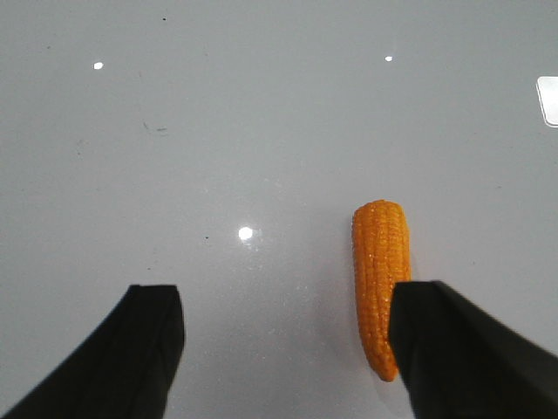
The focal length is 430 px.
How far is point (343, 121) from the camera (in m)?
0.46
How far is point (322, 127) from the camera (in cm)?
46.0
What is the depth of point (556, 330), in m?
0.32
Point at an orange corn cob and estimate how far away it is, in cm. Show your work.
Location: (381, 279)
Endpoints: (378, 200), (389, 381)
Apparent span = √((389 − 378)² + (381 − 200)²) = 181 px
True span ≈ 13.5 cm
Depth = focal length × true span ÷ apparent span = 430 × 13.5 ÷ 181 = 32.1 cm
